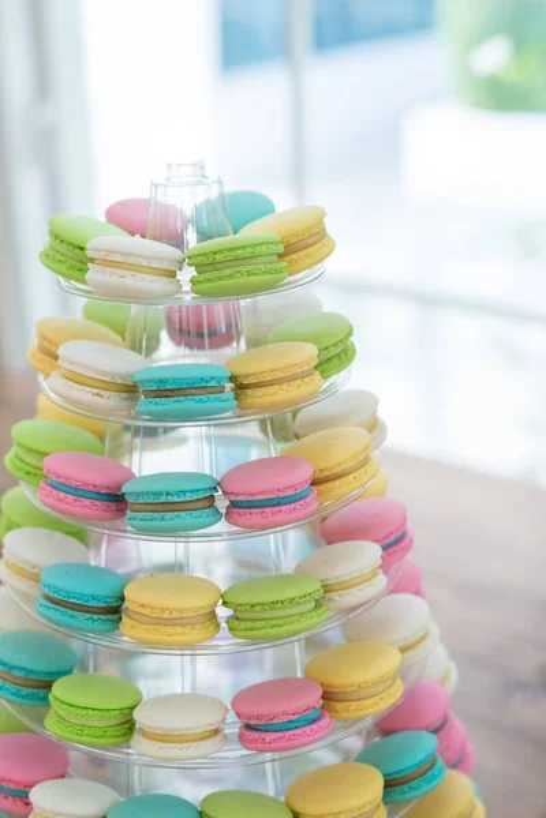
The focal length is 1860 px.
What would the turquoise macaron at pixel 184,391 measure tip to tip? Answer in a sentence. The length of the turquoise macaron at pixel 184,391 is about 4.1 cm.
how big is the green macaron at pixel 275,606 lengthwise
Answer in a sentence. The overall length of the green macaron at pixel 275,606 works out to 4.4 cm.
How far apart, point to point, are the tiered dessert stand at pixel 201,547 and the yellow macaron at pixel 171,610? Answer in a sentence. The actual distance between the tiered dessert stand at pixel 201,547 and the yellow macaron at pixel 171,610 is close to 10.2 cm.
Judging by the image, how wide do you think the pink macaron at pixel 281,715 is? Answer in a sentence. The width across the pink macaron at pixel 281,715 works out to 4.1 cm.
How wide is the yellow macaron at pixel 171,610 where the fingers would close on it? Answer in a sentence. Side to side, the width of the yellow macaron at pixel 171,610 is about 4.3 cm.
